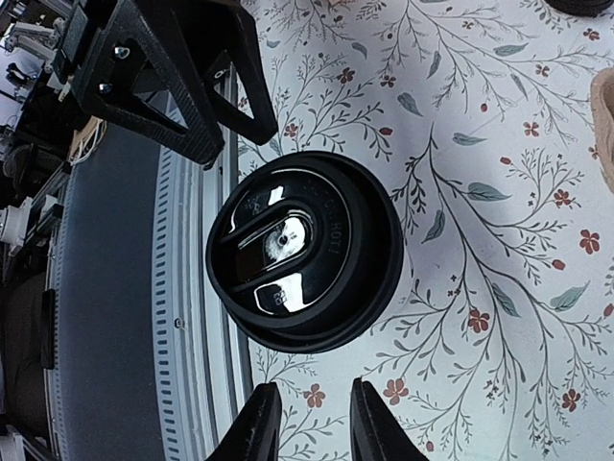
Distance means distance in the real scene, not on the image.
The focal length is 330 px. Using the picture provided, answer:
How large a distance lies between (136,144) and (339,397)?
46.2 centimetres

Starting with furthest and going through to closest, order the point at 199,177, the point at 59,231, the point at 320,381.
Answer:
the point at 59,231 > the point at 199,177 > the point at 320,381

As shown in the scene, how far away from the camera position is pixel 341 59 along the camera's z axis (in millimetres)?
305

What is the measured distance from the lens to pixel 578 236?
167 millimetres

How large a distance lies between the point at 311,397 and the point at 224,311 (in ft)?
0.376

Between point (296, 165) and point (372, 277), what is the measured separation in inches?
2.18

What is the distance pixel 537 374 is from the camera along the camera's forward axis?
6.26 inches

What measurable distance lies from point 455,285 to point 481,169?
0.086 meters

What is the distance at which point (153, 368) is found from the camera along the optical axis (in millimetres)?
315

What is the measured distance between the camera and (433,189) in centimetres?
22.7

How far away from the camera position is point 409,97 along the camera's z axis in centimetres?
25.6

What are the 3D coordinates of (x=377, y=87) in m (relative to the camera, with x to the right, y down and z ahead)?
(0.063, -0.127, 0.274)

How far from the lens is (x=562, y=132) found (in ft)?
0.609

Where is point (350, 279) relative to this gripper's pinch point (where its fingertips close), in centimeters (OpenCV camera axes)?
(1.3, -3.5, 1.5)

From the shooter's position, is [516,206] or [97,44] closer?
[97,44]

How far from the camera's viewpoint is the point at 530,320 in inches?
6.75

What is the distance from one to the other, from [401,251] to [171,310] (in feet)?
0.926

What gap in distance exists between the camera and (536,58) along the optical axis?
206 millimetres

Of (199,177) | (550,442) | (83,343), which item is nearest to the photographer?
(550,442)

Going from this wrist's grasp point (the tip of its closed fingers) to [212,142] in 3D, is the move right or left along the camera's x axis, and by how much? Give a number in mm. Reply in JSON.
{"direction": "left", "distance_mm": 41}

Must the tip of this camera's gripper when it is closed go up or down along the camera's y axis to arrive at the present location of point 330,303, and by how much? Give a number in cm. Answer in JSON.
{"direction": "up", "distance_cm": 2.7}

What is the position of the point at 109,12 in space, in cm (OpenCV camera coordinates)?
(-9.4, -10.2, 11.1)

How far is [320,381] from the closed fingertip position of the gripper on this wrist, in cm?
14.9

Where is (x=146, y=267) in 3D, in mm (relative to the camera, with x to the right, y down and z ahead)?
(-197, 47, 362)

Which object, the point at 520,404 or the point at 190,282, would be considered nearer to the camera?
the point at 520,404

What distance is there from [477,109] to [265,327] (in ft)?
0.742

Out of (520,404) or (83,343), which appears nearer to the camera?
(520,404)
